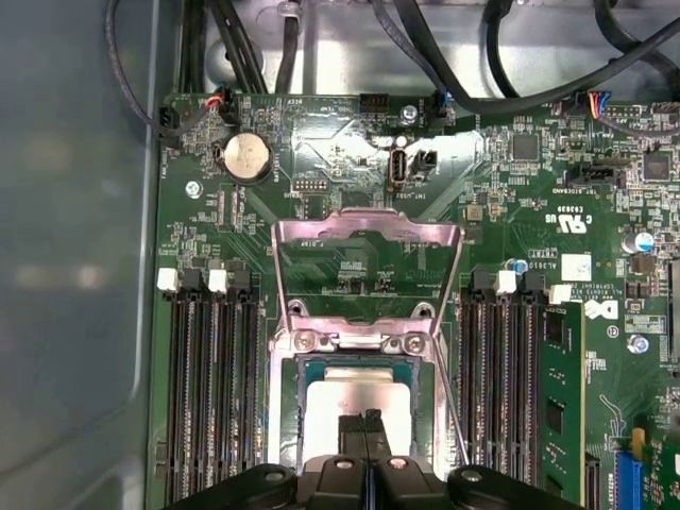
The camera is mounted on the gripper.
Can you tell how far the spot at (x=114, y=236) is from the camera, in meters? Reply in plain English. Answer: From the lens, the spot at (x=114, y=236) is about 0.157 m away.
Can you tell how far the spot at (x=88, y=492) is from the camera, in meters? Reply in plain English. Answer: From the lens, the spot at (x=88, y=492) is about 0.145 m away.
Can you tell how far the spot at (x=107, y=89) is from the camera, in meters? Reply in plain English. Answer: From the lens, the spot at (x=107, y=89) is about 0.151 m away.
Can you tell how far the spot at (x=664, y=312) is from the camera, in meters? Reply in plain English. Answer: From the lens, the spot at (x=664, y=312) is about 0.181 m away.
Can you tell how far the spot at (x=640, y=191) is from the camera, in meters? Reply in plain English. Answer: From the lens, the spot at (x=640, y=191) is about 0.184 m away.
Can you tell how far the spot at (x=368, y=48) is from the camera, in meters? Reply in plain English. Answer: From the lens, the spot at (x=368, y=48) is about 0.203 m away.
